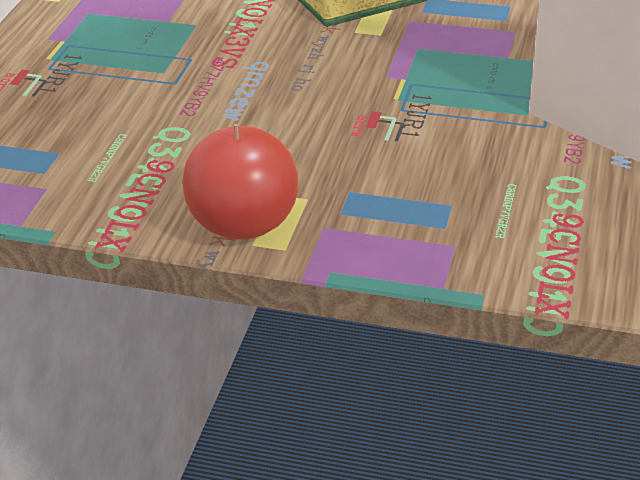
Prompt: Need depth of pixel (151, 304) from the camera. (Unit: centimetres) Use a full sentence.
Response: Pixel (151, 304) lies at roughly 155.8 centimeters from the camera.

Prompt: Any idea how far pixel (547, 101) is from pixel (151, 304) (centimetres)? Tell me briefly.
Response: Straight-line distance, pixel (547, 101) to pixel (151, 304): 75.9 centimeters.

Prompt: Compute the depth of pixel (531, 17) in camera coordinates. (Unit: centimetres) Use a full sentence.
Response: From where the picture was taken, pixel (531, 17) is about 106.3 centimeters away.

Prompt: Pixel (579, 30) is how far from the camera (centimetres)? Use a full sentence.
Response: The distance between the lens and pixel (579, 30) is 87.4 centimeters.

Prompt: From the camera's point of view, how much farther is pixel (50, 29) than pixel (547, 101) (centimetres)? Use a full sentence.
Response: Behind pixel (547, 101), at a greater camera distance, sits pixel (50, 29), by 14.2 centimeters.

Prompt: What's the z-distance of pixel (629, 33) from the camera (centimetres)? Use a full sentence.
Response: Pixel (629, 33) sits 84.5 centimeters from the camera.

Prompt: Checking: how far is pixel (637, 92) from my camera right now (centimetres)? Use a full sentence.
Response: Pixel (637, 92) sits 86.5 centimeters from the camera.

